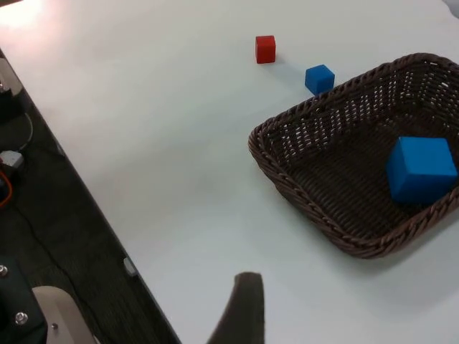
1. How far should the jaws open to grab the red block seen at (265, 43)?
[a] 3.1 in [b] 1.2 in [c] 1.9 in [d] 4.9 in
[b] 1.2 in
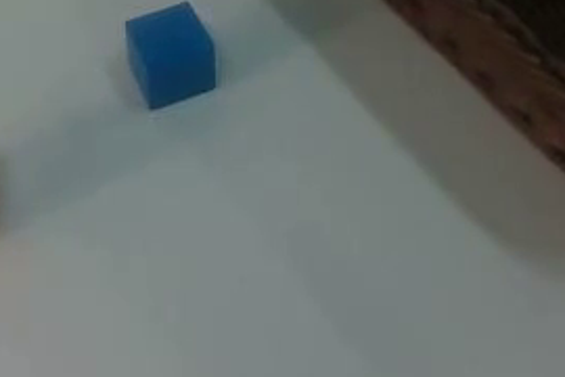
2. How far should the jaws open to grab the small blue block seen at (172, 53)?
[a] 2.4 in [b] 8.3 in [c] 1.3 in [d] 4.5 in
[c] 1.3 in
